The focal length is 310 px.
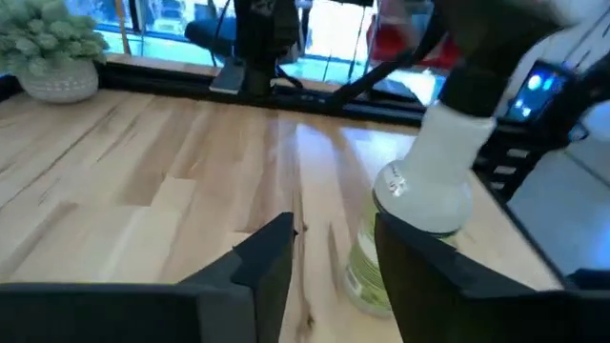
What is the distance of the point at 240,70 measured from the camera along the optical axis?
2.018 feet

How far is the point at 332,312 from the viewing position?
28.4cm

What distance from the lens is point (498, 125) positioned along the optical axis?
65.9 centimetres

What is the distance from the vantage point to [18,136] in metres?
0.414

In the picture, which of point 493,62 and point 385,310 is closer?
point 493,62

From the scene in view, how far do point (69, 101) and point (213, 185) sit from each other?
0.307m

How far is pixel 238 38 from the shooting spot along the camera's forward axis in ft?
1.698

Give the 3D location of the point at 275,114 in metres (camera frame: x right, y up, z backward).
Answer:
(-0.060, 0.113, -0.583)

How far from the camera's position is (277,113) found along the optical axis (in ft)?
1.919

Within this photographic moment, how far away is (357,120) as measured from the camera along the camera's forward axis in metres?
0.625

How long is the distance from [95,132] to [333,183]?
1.161 ft

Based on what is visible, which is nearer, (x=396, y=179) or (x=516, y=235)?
(x=396, y=179)

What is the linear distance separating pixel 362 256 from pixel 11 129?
0.505 meters

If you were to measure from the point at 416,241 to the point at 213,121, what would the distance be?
495 mm

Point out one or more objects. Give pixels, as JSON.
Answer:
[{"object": "bottle", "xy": [417, 224]}]

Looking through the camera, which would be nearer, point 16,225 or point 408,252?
point 408,252

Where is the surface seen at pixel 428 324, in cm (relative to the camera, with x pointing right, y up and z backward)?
(2.6, -3.2, -6.6)

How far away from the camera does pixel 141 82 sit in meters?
0.556
